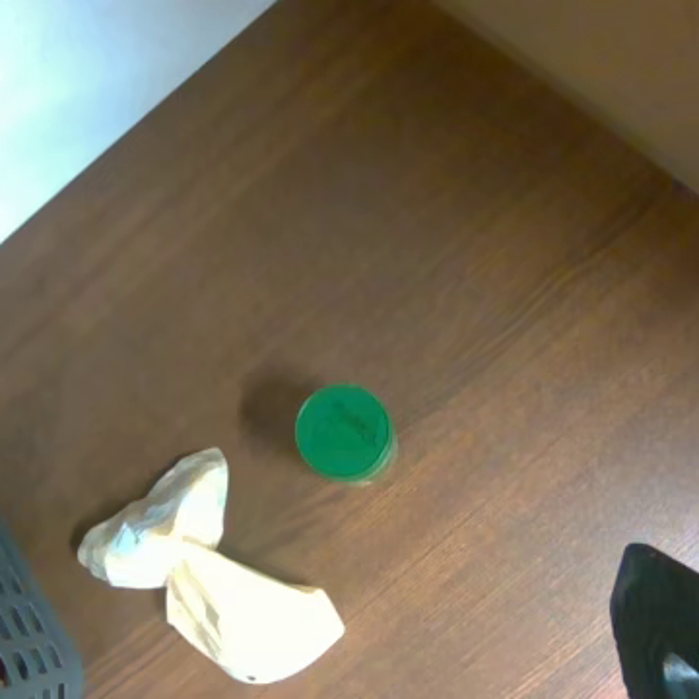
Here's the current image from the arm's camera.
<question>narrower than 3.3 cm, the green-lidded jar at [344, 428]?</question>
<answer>nope</answer>
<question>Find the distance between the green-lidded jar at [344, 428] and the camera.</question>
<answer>43.6 cm</answer>
